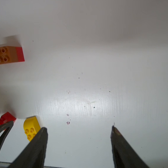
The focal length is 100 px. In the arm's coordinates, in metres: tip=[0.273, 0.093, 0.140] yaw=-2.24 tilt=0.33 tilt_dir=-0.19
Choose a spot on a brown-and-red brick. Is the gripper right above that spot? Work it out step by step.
Brown-and-red brick: pixel (8, 55)
Where the gripper would land: (87, 92)
Offset right in the image ≈ -0.161 m
Offset up in the image ≈ 0.076 m
Image right, in the arm's axes = (cos(yaw), sin(yaw)) = (cos(-2.24), sin(-2.24)) = (-0.620, -0.784)
Image up, in the arm's axes = (-sin(yaw), cos(yaw)) = (0.784, -0.620)
Move = offset right * image right + offset up * image up = -0.161 * (-0.620, -0.784) + 0.076 * (0.784, -0.620) = (0.159, 0.079) m
Goal = tip + move = (0.273, 0.093) + (0.159, 0.079) = (0.432, 0.172) m
Distance to move = sqrt(0.159^2 + 0.079^2) = 0.178 m
Lined up (within 0.02 m)? 0.178 >= 0.02, so no
